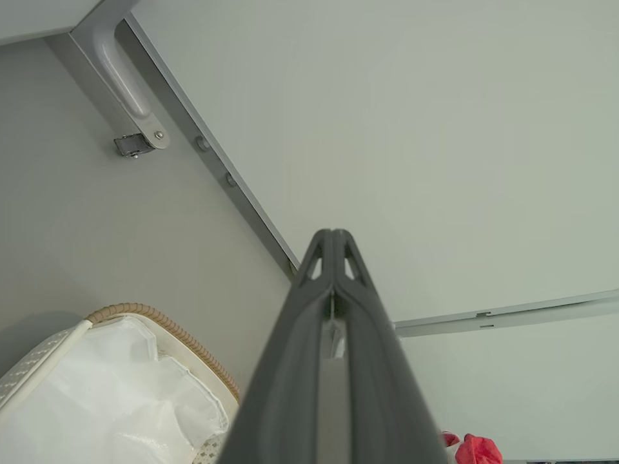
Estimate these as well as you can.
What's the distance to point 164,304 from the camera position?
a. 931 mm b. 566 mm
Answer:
b
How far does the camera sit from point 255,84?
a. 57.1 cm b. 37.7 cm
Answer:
a
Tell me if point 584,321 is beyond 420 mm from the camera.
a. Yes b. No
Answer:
a
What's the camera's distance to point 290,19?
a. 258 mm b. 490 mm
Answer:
b
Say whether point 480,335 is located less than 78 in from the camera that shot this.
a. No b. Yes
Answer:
b
